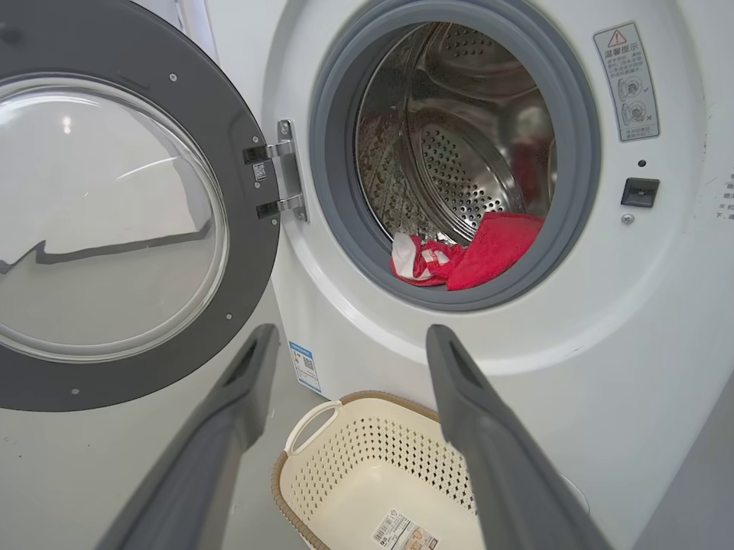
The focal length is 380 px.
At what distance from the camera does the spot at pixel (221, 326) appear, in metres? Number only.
0.51

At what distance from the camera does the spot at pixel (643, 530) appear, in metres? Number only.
0.41

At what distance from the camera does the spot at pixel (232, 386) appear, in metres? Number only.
0.08

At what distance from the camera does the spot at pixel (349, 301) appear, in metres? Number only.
0.58

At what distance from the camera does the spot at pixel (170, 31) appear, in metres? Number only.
0.39

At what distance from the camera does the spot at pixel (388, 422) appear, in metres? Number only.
0.59

